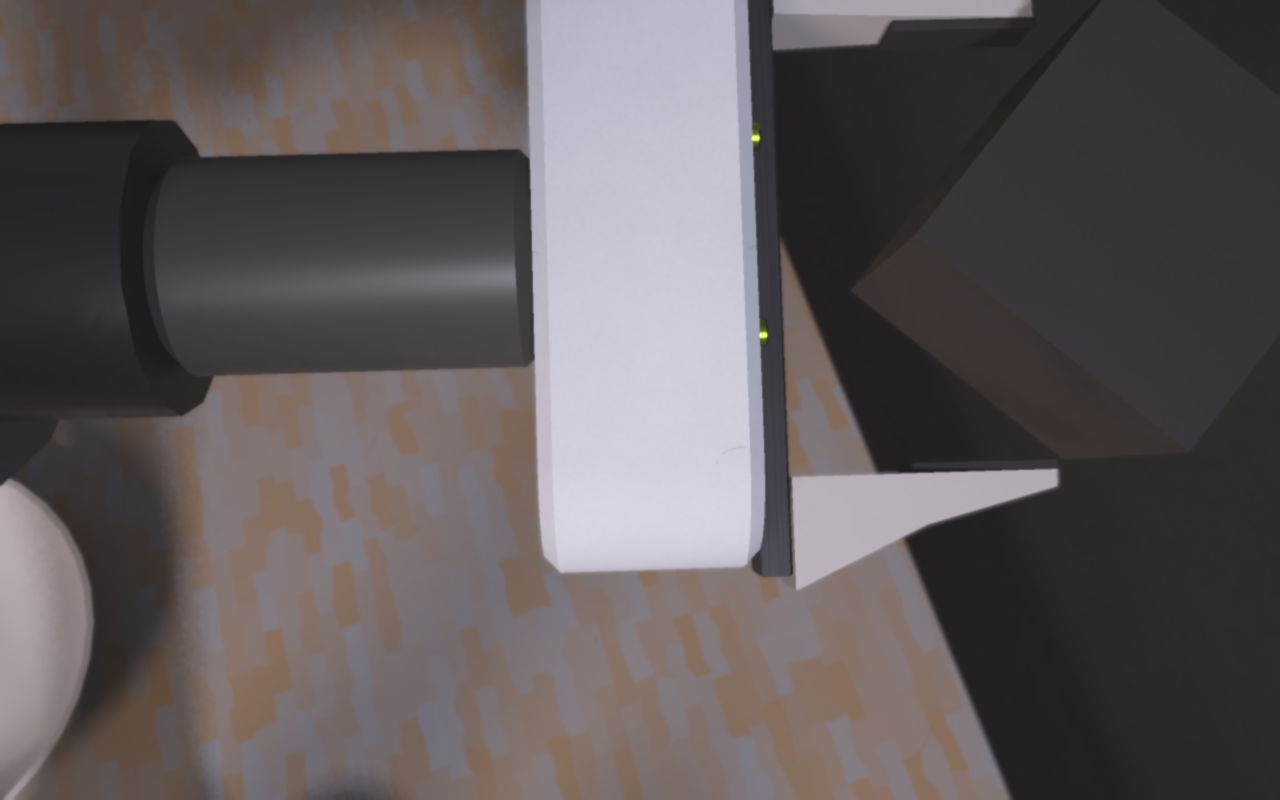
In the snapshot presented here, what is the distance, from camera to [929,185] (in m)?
0.664

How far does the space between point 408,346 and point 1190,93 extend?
0.453 feet

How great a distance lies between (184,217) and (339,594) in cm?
39.4

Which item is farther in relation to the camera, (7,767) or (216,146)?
(216,146)

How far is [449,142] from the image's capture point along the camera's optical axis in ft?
2.263

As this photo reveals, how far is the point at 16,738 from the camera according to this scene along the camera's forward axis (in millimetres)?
537

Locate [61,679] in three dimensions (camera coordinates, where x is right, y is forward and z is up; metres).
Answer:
(-0.254, 0.540, -0.123)

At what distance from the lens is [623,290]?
0.204 m

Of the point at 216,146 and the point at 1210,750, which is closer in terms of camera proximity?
the point at 1210,750

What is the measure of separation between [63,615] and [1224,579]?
1.625ft

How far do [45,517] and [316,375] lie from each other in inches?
5.60

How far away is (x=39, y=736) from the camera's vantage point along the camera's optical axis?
1.731 feet

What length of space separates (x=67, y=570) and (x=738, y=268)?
452 millimetres

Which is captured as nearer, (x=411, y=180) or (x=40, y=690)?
(x=411, y=180)

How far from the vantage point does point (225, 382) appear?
2.047 ft

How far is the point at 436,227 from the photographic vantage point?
207mm

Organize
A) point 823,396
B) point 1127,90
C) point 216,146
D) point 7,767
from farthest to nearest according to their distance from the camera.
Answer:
point 216,146 > point 823,396 > point 7,767 > point 1127,90

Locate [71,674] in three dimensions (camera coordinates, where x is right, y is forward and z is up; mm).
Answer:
(-247, 534, -119)

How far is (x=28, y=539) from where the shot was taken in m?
0.564

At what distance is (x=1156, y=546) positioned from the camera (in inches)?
20.82

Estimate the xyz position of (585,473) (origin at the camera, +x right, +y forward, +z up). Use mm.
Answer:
(-9, 202, -12)

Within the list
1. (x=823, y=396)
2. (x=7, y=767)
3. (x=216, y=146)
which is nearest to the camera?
(x=7, y=767)

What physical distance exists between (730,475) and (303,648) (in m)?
0.414
